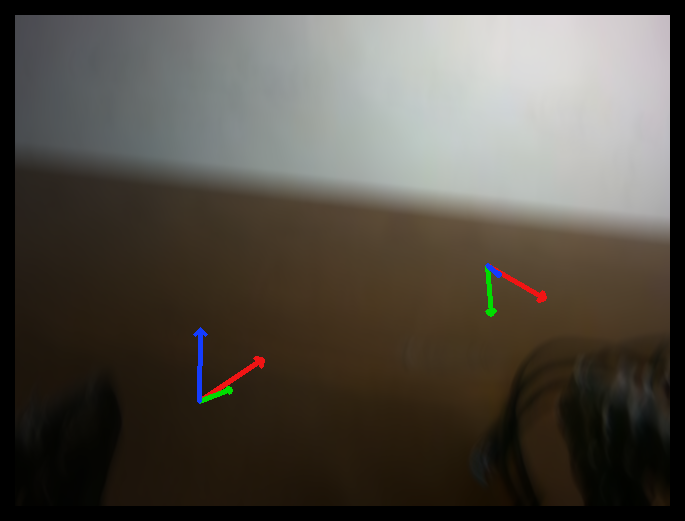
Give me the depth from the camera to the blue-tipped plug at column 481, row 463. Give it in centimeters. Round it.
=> About 27cm.
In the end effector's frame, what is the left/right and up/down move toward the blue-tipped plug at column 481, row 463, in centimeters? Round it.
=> Right 9cm and down 16cm.
